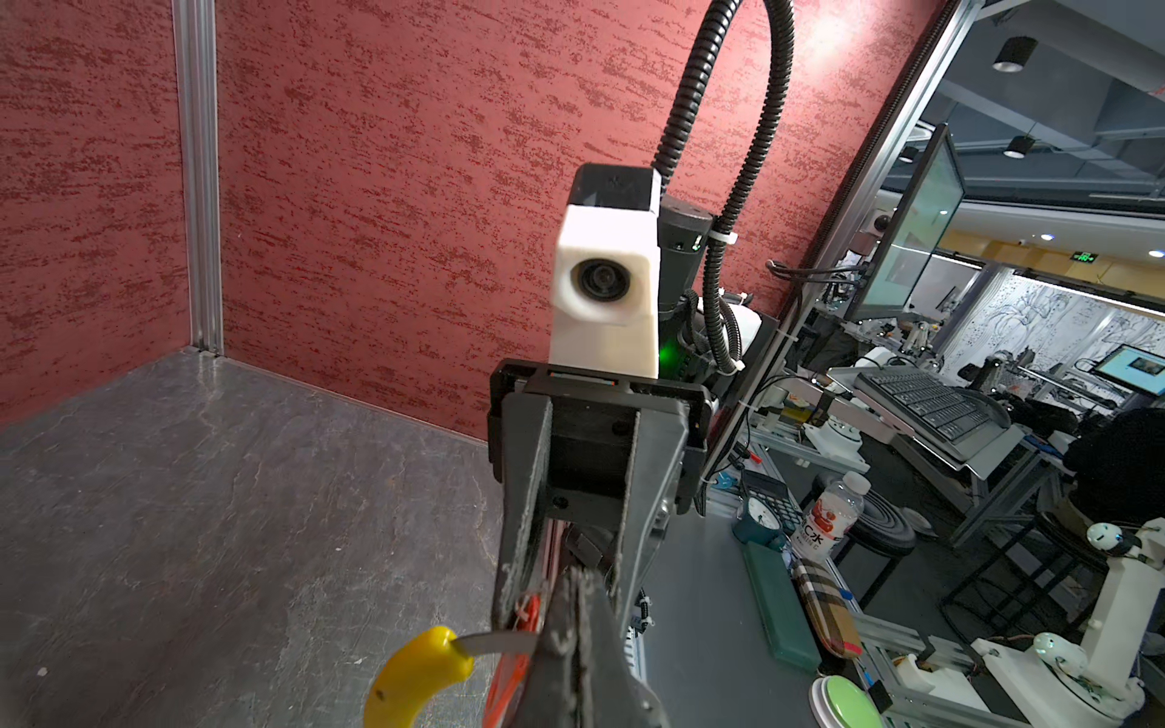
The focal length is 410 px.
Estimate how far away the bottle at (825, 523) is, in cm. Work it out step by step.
Actual span ≈ 18.0 cm
Edge pixels: (799, 556), (863, 477)
Span in pixels = √((863 − 799)² + (556 − 477)²) = 102 px
Depth = focal length × actual span / span in pixels = 410 × 18.0 / 102 = 72.4 cm
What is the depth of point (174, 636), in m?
0.400
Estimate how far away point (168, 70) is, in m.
0.593
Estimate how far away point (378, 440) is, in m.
0.706
